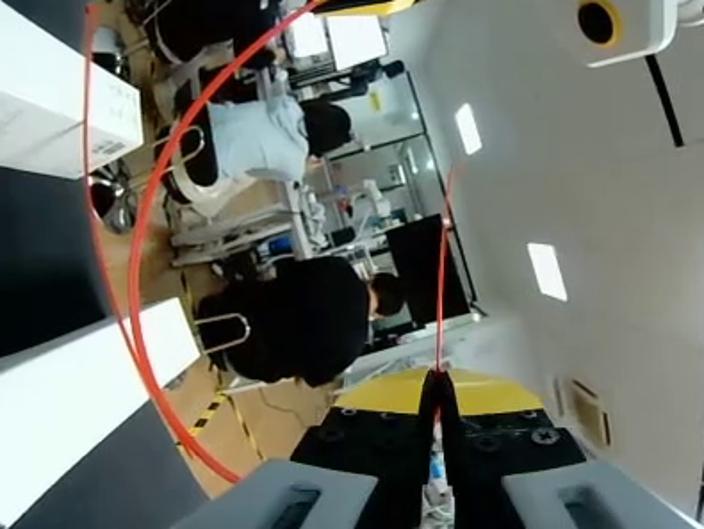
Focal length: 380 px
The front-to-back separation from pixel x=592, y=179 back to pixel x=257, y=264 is 76 centimeters.
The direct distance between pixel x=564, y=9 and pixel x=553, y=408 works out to 521 centimeters.
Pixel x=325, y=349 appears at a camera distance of 125 centimeters.
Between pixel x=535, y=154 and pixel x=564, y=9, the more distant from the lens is pixel x=535, y=154.
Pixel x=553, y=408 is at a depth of 422 centimeters.
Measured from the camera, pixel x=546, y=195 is 295 centimeters away.
